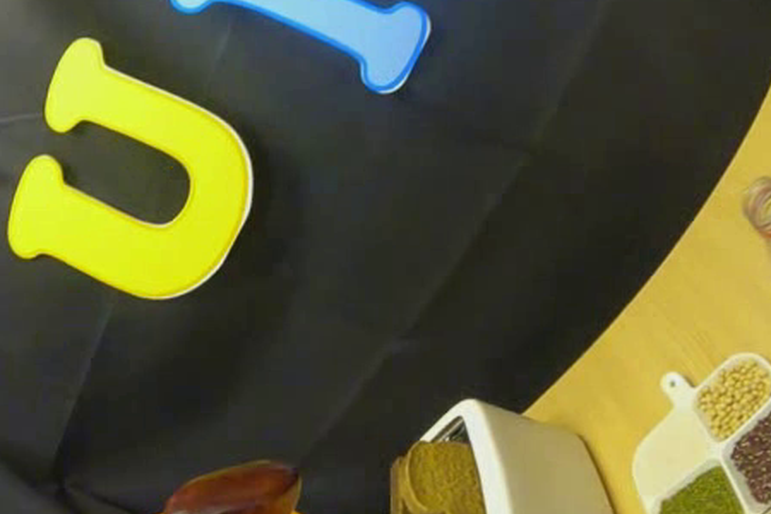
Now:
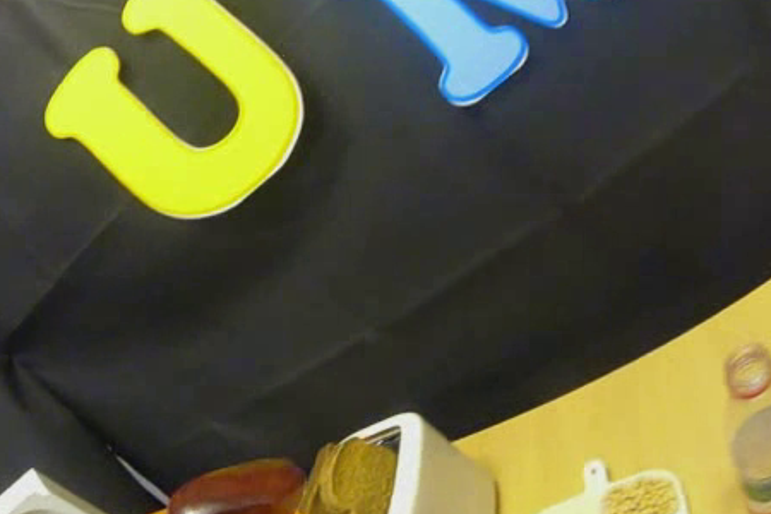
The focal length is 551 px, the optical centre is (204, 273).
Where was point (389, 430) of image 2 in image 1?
[452, 424]
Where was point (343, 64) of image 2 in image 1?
[267, 94]
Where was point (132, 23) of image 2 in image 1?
[58, 122]
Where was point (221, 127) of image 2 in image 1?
[178, 196]
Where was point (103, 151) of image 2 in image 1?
[75, 257]
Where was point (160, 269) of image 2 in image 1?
[170, 353]
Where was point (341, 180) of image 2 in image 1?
[309, 206]
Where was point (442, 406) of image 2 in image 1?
[496, 383]
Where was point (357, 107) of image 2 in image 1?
[295, 130]
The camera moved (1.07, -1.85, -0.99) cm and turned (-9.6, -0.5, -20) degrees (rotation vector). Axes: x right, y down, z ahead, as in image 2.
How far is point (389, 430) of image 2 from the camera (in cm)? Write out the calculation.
Same point in image 1: (452, 424)
Lens distortion: too large to triangulate
Depth ≈ 48.9 cm
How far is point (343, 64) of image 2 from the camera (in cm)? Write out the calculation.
Same point in image 1: (267, 94)
Lens distortion: too large to triangulate
Depth ≈ 55.0 cm
